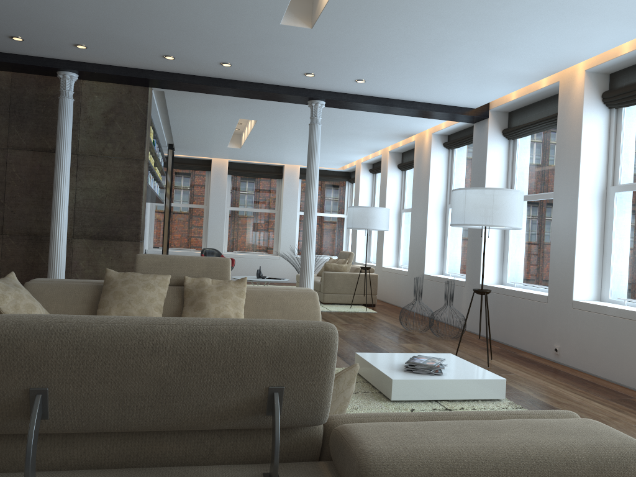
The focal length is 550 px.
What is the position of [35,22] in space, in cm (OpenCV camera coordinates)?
(-261, -199, 508)

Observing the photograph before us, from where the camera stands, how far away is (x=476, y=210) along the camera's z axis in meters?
5.26

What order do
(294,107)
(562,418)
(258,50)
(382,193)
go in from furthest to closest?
(382,193) → (294,107) → (258,50) → (562,418)

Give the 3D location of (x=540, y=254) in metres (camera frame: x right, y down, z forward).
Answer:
(2.69, 0.20, 6.64)

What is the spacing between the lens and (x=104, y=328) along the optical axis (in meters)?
1.17

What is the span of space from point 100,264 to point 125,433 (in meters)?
5.82

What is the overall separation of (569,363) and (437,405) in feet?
7.80

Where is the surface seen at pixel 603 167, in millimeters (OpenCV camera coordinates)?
(2914, -726, 5623)

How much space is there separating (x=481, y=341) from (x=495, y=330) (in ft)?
0.95

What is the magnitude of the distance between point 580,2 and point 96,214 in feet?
18.0

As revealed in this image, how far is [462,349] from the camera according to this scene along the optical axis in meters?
6.20

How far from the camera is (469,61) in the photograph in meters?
5.49

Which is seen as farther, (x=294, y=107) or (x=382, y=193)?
(x=382, y=193)

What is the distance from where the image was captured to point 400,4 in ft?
14.0

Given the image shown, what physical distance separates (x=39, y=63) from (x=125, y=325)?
19.6ft

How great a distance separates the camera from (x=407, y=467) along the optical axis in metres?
1.16

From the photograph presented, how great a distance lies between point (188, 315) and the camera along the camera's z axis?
4.30m

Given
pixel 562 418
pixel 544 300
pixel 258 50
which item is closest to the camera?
pixel 562 418

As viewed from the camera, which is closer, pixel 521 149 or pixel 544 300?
pixel 544 300

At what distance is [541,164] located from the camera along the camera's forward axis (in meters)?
6.79

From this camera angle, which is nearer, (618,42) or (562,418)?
(562,418)

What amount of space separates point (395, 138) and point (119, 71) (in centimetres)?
494

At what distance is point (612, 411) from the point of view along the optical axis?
13.3ft
